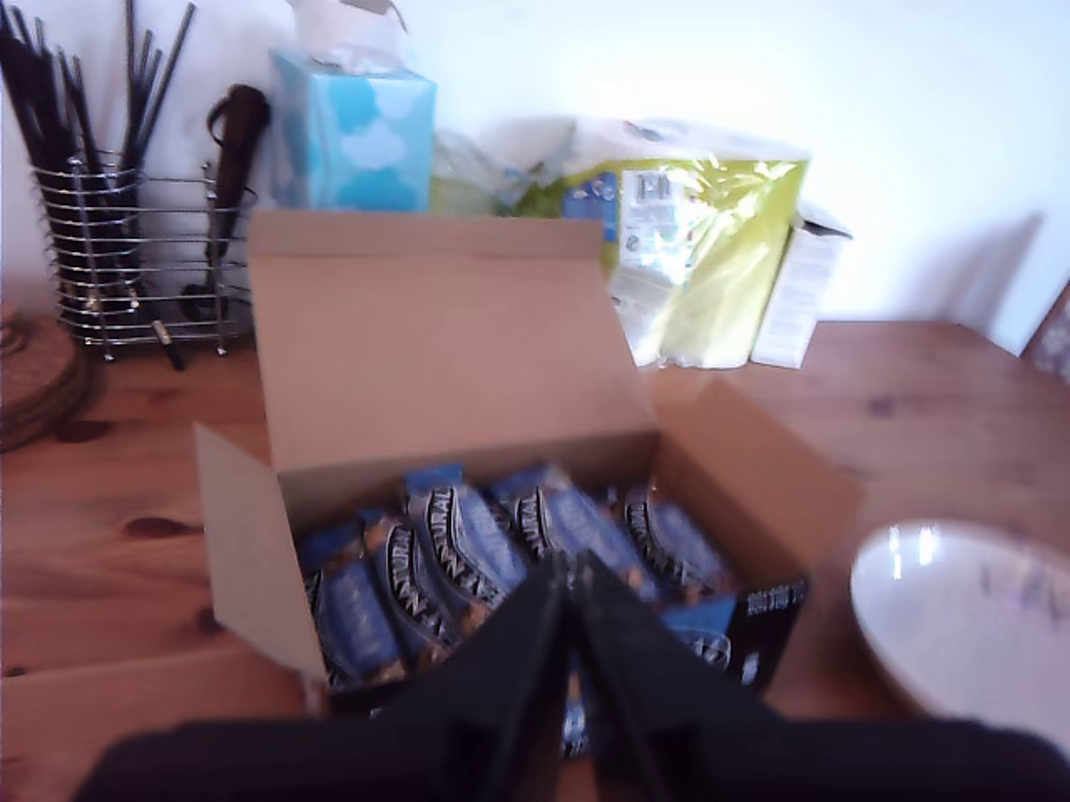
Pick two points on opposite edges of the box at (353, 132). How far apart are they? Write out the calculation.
True size ≈ 13.0 cm
Opposite edges: (273, 129), (431, 136)
Size in pixels = sqrt((431 - 273)^2 + (136 - 129)^2) = 158 px
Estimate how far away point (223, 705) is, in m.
0.353
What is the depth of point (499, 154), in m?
0.699
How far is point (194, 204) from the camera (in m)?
0.645
